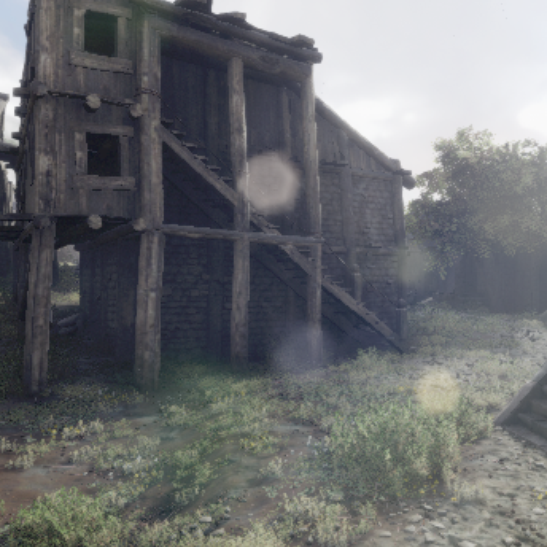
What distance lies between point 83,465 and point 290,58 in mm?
12804

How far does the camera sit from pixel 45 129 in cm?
1259

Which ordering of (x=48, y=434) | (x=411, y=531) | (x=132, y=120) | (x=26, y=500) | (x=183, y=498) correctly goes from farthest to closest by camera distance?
(x=132, y=120) > (x=48, y=434) > (x=26, y=500) > (x=183, y=498) > (x=411, y=531)

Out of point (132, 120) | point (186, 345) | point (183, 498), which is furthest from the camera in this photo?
point (186, 345)

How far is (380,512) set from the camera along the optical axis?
531 centimetres

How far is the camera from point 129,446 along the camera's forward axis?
31.2 feet

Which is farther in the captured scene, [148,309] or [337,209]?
[337,209]

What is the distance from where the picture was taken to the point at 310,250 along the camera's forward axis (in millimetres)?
15300

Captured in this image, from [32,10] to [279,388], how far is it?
10.3 metres

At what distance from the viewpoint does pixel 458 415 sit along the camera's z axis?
854 centimetres

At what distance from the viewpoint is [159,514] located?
7.08m

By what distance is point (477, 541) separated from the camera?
4540 mm

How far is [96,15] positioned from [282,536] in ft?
42.0

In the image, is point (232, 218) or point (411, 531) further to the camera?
point (232, 218)

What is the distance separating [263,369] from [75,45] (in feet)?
29.1

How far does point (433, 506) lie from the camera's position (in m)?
5.36

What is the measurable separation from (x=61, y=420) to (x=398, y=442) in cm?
713

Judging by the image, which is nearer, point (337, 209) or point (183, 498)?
point (183, 498)

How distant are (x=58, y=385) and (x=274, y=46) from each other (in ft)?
34.5

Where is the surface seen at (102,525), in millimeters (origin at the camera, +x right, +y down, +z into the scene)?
(-1912, 2921, 6165)

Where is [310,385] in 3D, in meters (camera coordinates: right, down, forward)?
(0.94, 2.69, 12.03)

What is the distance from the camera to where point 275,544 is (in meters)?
4.39

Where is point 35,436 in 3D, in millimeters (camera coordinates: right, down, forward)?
(-4134, 2951, 9882)
